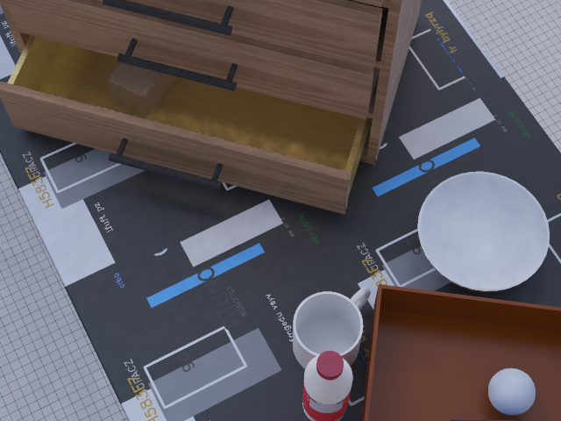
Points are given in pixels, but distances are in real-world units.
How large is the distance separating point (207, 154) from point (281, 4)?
0.887ft

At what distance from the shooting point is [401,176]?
1451 millimetres

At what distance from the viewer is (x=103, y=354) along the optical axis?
1342 mm

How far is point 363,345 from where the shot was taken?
1347 mm

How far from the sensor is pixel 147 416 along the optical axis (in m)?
1.308

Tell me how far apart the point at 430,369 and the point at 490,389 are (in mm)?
83

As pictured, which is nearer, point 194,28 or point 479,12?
point 194,28

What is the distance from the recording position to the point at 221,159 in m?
1.371

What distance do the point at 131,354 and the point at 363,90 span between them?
1.453ft

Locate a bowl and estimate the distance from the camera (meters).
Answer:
(483,231), 1.410 meters

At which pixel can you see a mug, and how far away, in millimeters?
(329,325), 1354 millimeters

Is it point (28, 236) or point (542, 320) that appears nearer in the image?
point (542, 320)

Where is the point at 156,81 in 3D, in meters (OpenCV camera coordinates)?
(-0.170, -0.177, 1.444)

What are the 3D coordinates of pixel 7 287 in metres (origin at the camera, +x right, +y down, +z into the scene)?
(-0.537, 0.151, 2.074)

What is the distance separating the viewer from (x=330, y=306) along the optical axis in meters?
1.335

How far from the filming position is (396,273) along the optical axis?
1.389 meters

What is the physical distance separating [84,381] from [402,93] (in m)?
0.877

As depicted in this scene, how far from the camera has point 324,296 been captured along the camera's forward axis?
51.29 inches

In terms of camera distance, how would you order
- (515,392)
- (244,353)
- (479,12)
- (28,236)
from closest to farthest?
(515,392), (244,353), (28,236), (479,12)
